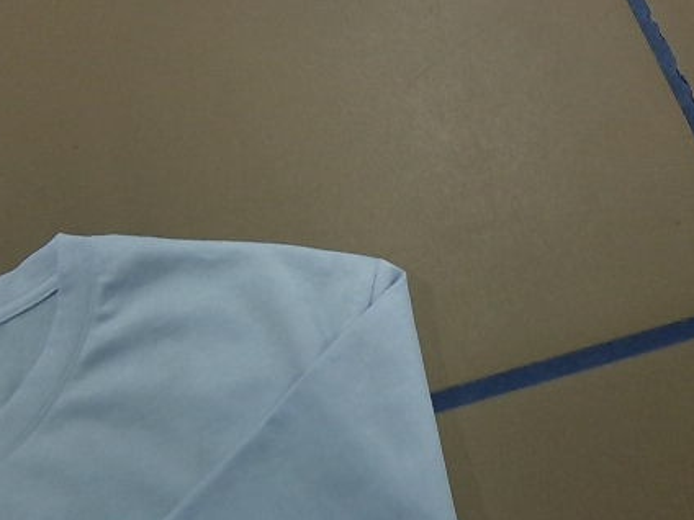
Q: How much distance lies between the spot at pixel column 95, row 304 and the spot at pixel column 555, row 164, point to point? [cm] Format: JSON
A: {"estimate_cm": 24.4}
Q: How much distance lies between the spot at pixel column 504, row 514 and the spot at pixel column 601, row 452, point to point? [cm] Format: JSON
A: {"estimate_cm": 5.1}
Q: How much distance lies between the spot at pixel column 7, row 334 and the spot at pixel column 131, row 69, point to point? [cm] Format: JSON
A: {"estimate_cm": 16.2}
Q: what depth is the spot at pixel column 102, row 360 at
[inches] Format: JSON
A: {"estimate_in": 14.7}
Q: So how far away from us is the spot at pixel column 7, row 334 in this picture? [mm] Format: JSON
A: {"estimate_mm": 383}
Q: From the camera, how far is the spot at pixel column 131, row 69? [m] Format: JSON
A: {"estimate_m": 0.439}
